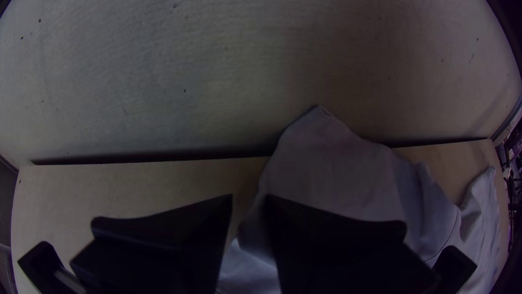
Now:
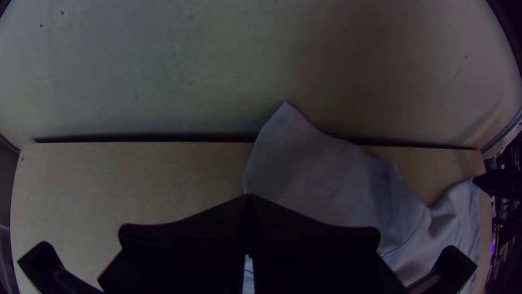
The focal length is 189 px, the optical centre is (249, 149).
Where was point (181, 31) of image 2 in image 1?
[167, 26]
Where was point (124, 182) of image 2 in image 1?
[120, 209]
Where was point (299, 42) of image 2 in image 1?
[313, 29]
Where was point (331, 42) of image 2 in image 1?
[349, 28]
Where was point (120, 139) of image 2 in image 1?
[116, 160]
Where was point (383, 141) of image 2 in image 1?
[404, 141]
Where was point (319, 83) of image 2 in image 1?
[338, 80]
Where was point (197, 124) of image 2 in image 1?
[198, 139]
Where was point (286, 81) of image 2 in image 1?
[300, 79]
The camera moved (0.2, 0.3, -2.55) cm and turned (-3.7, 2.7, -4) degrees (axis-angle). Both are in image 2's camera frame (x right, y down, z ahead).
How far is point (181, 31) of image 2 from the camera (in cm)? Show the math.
In image 1: (167, 26)
Lens distortion: too large to triangulate
Depth by eye ≈ 9.0 cm
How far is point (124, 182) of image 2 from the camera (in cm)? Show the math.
In image 1: (120, 209)
Lens distortion: too large to triangulate
Depth by eye ≈ 14.4 cm
